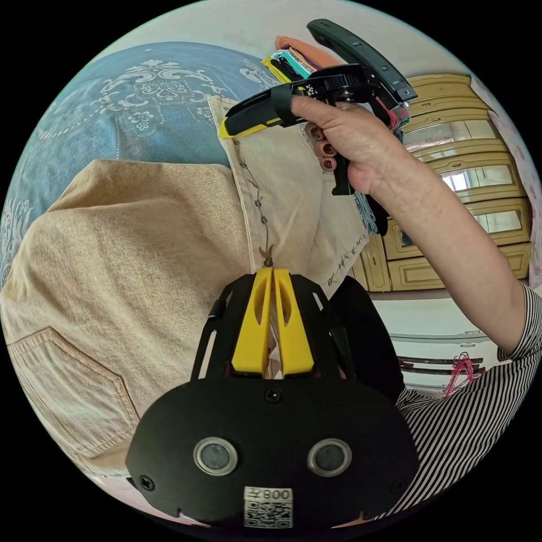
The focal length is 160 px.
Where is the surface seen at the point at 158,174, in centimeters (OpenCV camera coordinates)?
(-15.1, -13.3, 14.8)

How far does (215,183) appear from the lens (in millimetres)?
207

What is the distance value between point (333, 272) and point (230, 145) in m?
0.354

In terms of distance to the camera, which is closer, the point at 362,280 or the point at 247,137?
the point at 247,137

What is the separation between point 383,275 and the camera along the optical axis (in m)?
1.852

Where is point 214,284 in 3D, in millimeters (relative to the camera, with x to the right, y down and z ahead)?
(-73, 9, 188)

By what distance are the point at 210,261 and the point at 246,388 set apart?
6.80 inches

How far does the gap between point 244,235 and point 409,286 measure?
2.378m

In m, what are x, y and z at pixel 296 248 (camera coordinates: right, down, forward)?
(0.045, -0.055, 0.304)

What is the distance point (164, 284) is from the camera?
0.433 ft

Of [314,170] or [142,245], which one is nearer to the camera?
[142,245]

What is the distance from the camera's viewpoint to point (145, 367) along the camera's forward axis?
5.12 inches

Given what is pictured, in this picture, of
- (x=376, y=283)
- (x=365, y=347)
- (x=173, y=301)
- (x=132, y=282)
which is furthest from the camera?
(x=376, y=283)

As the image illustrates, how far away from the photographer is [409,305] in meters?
1.640

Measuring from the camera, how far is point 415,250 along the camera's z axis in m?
1.416

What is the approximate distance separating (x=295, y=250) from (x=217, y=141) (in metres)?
0.270

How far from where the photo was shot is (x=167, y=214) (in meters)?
0.155

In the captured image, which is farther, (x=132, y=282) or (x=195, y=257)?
(x=195, y=257)

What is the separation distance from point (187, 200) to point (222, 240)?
0.076 meters

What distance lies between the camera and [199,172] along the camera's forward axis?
0.187 m

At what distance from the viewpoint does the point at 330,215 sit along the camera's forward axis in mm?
414

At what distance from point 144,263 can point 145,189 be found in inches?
4.14

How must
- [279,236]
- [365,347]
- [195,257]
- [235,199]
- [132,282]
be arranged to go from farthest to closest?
[365,347] → [279,236] → [235,199] → [195,257] → [132,282]
